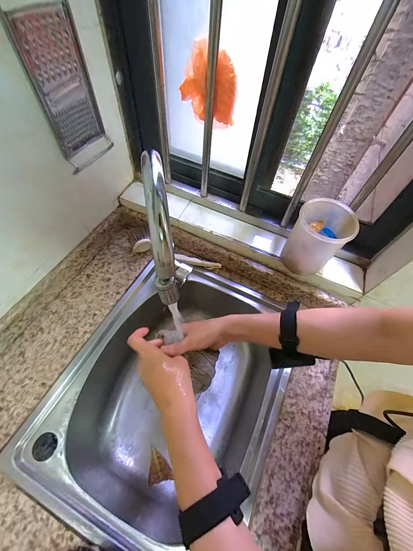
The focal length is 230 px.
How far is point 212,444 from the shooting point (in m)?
0.530

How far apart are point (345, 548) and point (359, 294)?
0.387 meters

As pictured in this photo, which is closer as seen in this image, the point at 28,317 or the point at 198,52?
the point at 198,52

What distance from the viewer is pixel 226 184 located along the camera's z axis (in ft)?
1.831

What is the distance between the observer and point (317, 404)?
432mm

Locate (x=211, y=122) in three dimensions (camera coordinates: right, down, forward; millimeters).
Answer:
(10, -289, 438)

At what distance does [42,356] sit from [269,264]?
500 mm

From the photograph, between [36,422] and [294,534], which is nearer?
[294,534]

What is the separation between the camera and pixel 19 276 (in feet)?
1.410

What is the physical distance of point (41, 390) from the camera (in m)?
0.414

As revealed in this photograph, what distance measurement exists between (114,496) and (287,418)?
327 mm

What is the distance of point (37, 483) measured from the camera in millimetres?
353

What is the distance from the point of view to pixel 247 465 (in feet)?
1.236

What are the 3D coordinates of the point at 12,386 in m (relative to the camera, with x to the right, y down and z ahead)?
(-0.348, 0.200, 0.415)

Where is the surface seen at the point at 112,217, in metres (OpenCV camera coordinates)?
(-0.234, -0.145, 0.579)

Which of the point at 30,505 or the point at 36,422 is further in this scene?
the point at 36,422

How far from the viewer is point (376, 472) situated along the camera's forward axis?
0.283 meters

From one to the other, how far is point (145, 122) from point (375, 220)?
0.529 meters

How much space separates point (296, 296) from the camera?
52.9cm

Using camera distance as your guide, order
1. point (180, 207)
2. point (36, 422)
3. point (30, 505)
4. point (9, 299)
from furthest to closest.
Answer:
point (180, 207), point (9, 299), point (36, 422), point (30, 505)

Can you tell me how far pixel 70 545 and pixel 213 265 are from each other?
50.6 centimetres

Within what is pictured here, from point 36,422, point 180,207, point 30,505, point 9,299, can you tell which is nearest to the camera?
point 30,505

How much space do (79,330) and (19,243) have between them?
0.641ft
